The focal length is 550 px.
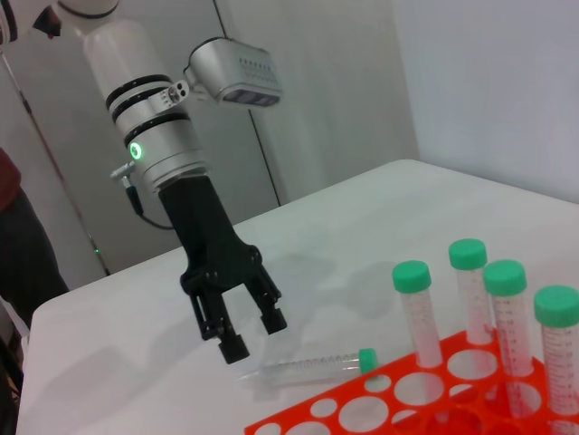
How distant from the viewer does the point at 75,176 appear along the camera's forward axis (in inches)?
90.15

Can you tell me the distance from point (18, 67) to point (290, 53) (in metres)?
1.199

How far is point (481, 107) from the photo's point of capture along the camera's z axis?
70.6 centimetres

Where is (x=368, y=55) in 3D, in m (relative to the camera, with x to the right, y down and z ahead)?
(0.147, -0.329, 1.108)

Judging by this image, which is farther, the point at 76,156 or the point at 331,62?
the point at 76,156

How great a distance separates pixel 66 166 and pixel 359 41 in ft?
5.165

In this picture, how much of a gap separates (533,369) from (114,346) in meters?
0.445

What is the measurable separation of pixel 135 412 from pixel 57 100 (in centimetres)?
194.7

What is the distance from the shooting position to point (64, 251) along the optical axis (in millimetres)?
2444

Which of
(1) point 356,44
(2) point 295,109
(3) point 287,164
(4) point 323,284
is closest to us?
(4) point 323,284

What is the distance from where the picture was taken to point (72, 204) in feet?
7.696

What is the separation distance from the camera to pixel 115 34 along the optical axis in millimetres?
440

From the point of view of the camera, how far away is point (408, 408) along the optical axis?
28.1cm

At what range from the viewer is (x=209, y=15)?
1.999 m

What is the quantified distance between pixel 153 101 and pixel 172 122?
22mm

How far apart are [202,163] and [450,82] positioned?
442 millimetres

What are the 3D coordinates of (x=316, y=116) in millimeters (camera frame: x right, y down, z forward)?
(56, -281, 1499)

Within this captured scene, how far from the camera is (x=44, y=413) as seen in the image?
509mm

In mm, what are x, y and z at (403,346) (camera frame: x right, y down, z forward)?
(91, 108, 467)

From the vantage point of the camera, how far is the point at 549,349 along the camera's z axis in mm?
242

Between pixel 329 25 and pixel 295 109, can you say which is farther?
pixel 295 109

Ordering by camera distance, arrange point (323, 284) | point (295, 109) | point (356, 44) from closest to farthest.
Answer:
1. point (323, 284)
2. point (356, 44)
3. point (295, 109)

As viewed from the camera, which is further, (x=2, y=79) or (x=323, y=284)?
(x=2, y=79)
